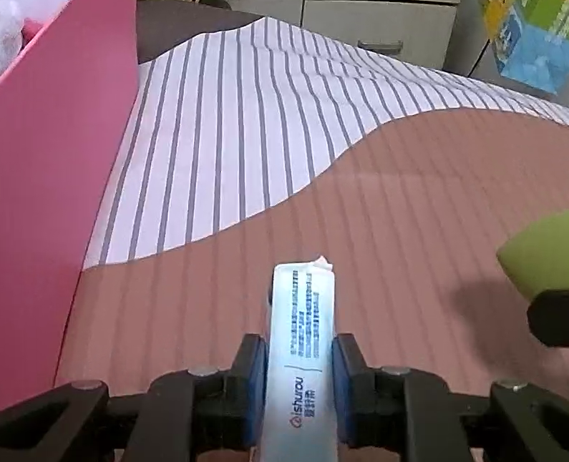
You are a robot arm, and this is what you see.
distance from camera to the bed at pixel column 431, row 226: 0.267 meters
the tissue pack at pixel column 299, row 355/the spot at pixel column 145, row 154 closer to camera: the tissue pack at pixel column 299, row 355
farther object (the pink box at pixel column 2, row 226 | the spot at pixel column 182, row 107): the spot at pixel column 182, row 107
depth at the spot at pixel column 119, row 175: 0.270 meters
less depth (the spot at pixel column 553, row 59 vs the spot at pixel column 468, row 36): the spot at pixel column 553, row 59
